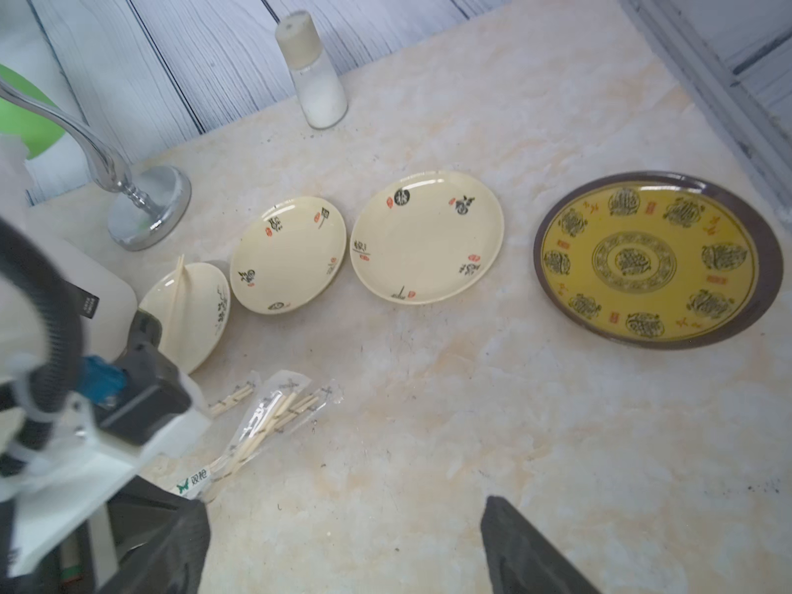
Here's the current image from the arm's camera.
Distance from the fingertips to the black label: 17 inches.
